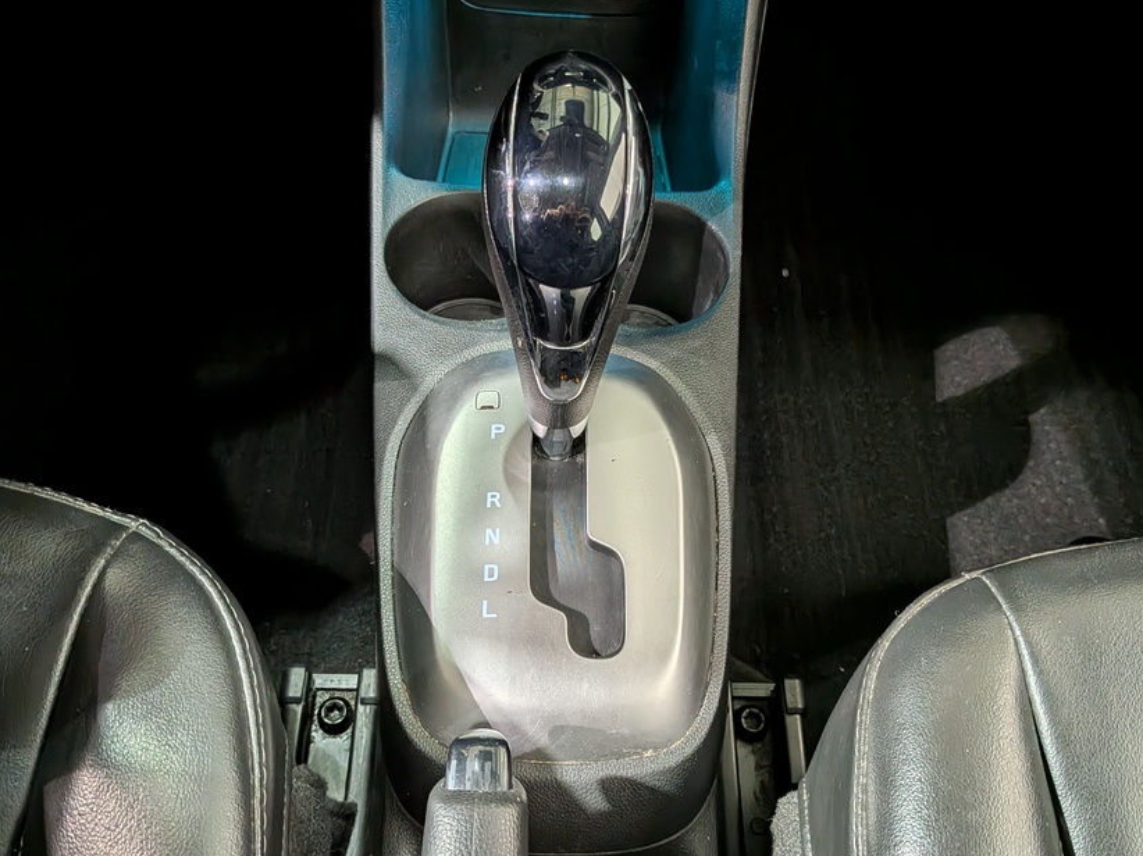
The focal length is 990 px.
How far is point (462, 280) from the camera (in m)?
0.42
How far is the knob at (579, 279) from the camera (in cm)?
32.8
